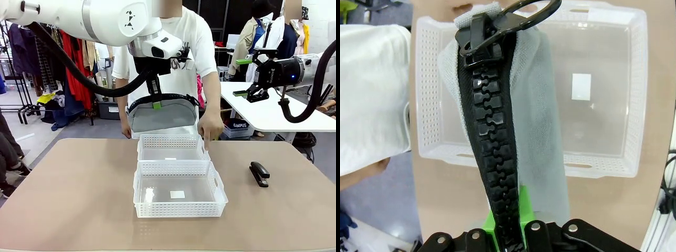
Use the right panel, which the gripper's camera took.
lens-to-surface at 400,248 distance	76.4 inches.
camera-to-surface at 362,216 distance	81.0 inches.
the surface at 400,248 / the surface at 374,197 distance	22.7 inches.
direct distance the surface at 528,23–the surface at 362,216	107.2 inches.
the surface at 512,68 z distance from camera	4.4 inches.
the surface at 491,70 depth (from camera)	4.2 inches.
